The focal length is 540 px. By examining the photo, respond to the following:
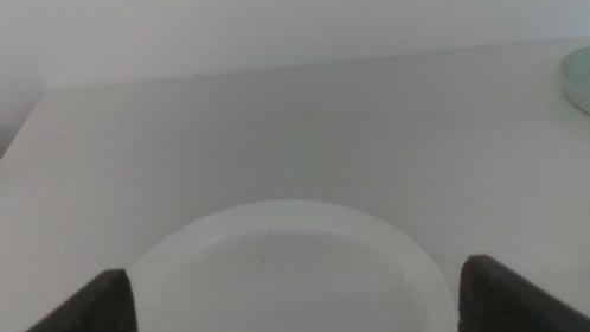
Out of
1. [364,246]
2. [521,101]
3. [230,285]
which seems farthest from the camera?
[521,101]

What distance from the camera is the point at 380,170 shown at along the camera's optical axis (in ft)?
1.421

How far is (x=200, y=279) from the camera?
33.2 cm

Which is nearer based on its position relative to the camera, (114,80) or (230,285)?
(230,285)

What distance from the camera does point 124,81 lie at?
61.3 centimetres

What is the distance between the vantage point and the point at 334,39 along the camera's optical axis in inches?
24.32

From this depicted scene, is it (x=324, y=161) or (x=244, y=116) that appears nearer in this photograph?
(x=324, y=161)

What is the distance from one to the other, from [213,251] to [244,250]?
0.067 feet

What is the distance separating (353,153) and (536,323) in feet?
1.215

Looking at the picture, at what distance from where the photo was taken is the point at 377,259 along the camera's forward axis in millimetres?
338

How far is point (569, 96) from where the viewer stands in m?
0.515

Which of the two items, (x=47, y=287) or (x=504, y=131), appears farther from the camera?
(x=504, y=131)

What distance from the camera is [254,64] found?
0.621 metres

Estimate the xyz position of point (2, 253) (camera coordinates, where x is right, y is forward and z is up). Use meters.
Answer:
(-0.202, 0.370, -0.060)

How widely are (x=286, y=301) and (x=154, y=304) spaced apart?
0.078 metres

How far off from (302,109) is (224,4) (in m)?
0.154

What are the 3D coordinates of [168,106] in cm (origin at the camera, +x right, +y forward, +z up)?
(-13.3, 56.4, 6.3)

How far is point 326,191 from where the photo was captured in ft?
1.349

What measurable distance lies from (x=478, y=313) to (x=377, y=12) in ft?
1.775

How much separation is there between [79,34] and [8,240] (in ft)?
0.918

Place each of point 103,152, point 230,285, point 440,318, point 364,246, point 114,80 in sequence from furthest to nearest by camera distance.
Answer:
point 114,80
point 103,152
point 364,246
point 230,285
point 440,318

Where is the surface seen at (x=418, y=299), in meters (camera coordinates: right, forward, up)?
(0.069, 0.303, -0.075)

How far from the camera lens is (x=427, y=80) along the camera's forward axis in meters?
0.579
